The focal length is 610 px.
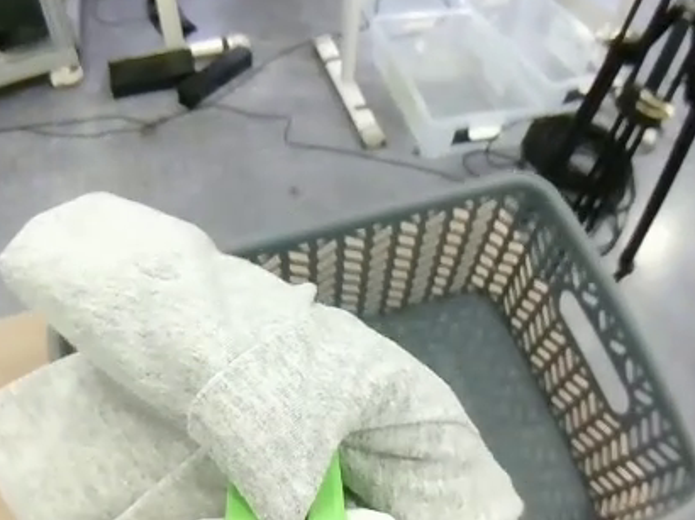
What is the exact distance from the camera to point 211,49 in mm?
1932

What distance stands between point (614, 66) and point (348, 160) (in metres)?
0.83

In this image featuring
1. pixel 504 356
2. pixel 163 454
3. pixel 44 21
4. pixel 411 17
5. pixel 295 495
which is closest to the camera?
pixel 295 495

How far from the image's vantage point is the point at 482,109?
183.1cm

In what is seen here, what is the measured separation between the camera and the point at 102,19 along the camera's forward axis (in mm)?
2133

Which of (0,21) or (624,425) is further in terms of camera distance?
(0,21)

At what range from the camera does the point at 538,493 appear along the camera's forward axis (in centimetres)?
38.1

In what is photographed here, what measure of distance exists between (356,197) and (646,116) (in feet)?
2.81

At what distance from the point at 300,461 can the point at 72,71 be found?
2067mm

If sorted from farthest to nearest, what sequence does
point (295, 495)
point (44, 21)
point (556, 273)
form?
1. point (44, 21)
2. point (556, 273)
3. point (295, 495)

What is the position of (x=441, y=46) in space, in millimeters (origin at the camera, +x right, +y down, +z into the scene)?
(321, -729, 2008)

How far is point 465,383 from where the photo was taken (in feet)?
1.39

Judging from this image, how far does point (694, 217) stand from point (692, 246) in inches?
4.80

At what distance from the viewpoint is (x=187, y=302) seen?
0.14 meters

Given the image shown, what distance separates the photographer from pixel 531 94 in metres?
1.79

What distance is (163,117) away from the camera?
181.1 cm

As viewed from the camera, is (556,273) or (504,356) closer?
(556,273)

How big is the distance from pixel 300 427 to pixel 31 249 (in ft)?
0.28

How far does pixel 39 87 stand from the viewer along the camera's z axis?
190.1 centimetres

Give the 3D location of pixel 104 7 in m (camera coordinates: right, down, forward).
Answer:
(-0.939, -1.021, 2.182)

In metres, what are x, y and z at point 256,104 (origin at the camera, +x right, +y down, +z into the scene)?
(-0.274, -0.485, 1.859)

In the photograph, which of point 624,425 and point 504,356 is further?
point 504,356

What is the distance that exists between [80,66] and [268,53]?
0.63 meters
